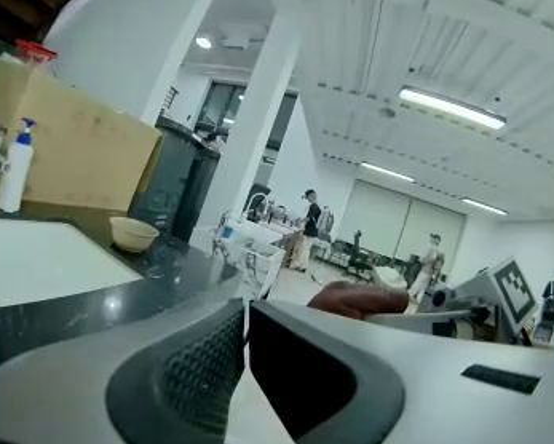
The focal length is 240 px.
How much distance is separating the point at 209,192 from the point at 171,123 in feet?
2.109

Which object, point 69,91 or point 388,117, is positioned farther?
point 388,117

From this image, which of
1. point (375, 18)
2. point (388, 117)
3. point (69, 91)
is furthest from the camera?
point (388, 117)

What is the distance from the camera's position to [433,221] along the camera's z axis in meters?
4.601

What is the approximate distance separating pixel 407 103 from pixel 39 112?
3672 millimetres

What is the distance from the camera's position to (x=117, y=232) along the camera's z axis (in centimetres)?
45.1

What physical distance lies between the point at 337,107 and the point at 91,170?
3.913m

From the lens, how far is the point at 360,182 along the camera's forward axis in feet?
15.744

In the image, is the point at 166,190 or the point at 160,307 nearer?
the point at 160,307

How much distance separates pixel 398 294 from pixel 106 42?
5.814 ft

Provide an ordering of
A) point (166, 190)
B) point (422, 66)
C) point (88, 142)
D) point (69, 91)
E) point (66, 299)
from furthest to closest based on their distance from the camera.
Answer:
point (422, 66), point (166, 190), point (88, 142), point (69, 91), point (66, 299)

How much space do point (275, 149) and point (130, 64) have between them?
3.728 metres

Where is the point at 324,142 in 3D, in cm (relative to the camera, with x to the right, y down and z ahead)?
(97.4, -154.0, 460.2)

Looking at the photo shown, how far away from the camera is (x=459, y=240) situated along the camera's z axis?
4.529 meters

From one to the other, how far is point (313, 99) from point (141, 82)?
3276 mm

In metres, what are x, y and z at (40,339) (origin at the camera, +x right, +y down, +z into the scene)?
(-0.224, 0.127, 0.164)

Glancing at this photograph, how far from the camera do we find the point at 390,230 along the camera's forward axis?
4.707 m

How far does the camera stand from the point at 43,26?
1.049 meters

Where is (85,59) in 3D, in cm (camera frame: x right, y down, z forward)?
(-119.0, -100.0, 101.5)

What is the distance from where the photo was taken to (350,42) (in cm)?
214.3

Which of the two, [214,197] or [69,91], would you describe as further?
[214,197]

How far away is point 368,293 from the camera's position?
215mm

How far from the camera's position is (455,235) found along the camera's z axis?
14.829 feet
